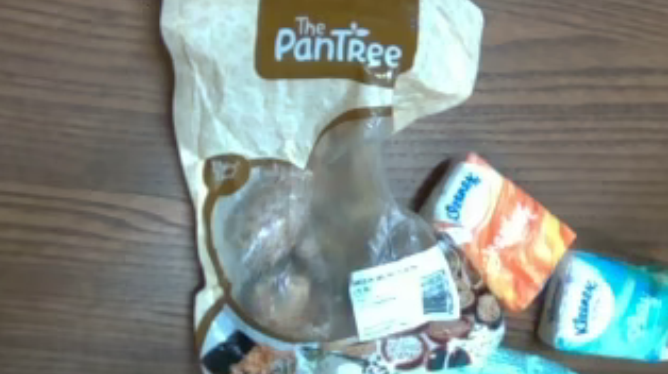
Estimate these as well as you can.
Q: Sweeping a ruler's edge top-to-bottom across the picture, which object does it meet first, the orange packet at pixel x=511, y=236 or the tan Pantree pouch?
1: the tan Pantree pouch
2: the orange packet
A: 1
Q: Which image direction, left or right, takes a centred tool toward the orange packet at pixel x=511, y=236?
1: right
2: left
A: 1
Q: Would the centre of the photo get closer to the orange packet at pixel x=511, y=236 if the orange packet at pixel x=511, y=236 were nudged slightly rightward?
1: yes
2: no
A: 2
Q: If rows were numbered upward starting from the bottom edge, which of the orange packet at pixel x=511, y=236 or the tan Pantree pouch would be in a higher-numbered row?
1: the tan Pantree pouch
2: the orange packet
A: 1
